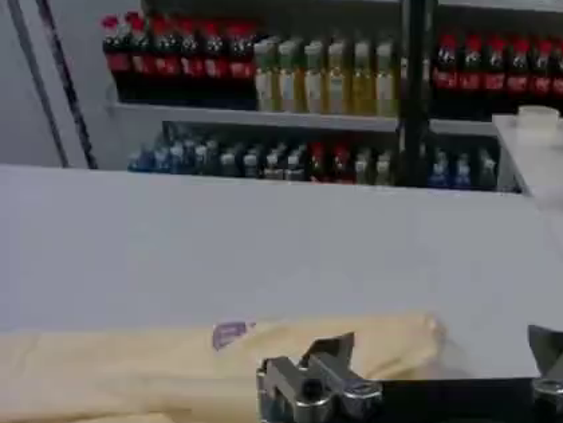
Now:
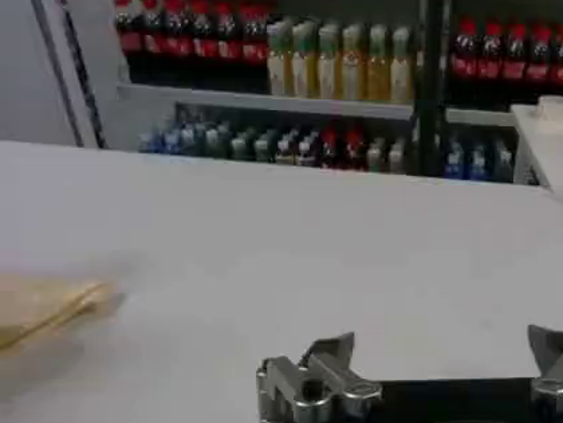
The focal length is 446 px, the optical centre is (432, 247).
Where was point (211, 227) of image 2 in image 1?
[216, 242]
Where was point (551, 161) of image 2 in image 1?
[532, 169]
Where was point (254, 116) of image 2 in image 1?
[242, 132]
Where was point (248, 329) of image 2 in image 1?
[260, 333]
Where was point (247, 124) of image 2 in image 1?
[235, 139]
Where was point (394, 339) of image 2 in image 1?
[393, 336]
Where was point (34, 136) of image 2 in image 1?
[18, 156]
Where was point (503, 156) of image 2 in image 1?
[487, 164]
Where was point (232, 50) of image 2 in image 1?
[220, 68]
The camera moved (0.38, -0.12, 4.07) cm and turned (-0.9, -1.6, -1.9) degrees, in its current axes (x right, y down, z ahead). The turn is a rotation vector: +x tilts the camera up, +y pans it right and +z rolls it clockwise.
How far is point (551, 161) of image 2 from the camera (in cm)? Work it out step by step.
In image 1: (532, 169)
Lens distortion: small
With the camera's turn undone = (532, 169) rotated by (0.9, 1.6, 1.9) degrees = (548, 165)
Disparity in y = 165 - 161 = 4 px, too small to triangulate
Estimated depth ≈ 76.8 cm
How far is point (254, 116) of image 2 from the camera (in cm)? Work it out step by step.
In image 1: (242, 132)
Lens distortion: small
With the camera's turn undone = (242, 132) rotated by (0.9, 1.6, 1.9) degrees = (260, 120)
Disparity in x = 260 - 254 = 6 px, too small to triangulate
Estimated depth ≈ 154.6 cm
